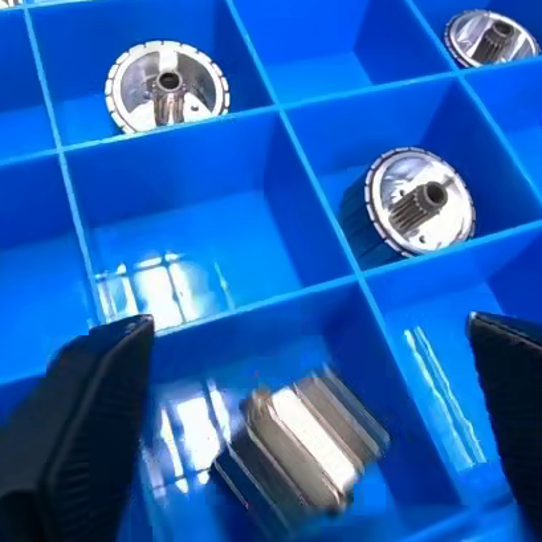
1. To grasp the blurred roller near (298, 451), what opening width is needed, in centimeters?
The physical width of the blurred roller near (298, 451) comes out to 3 centimeters.
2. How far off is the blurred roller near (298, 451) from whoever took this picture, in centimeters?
The depth of the blurred roller near (298, 451) is 10 centimeters.
